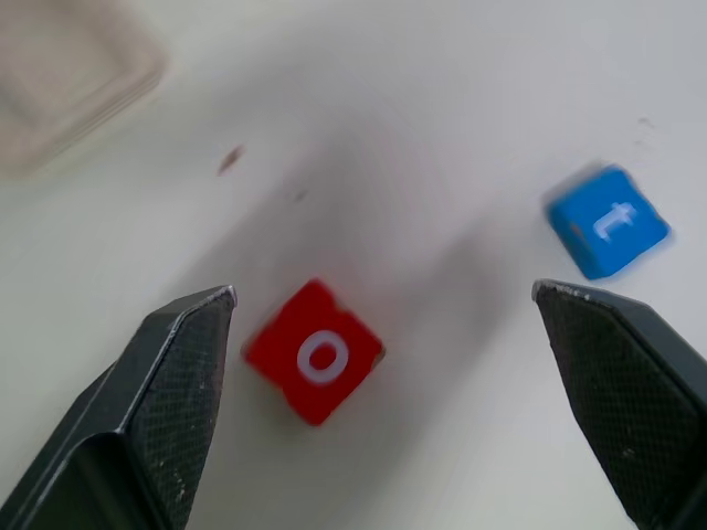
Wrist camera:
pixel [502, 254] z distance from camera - 14.0 cm
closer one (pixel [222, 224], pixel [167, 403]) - pixel [167, 403]
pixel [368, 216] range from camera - 13.8 cm
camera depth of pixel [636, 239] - 14.0 cm
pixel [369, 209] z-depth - 13.8 cm
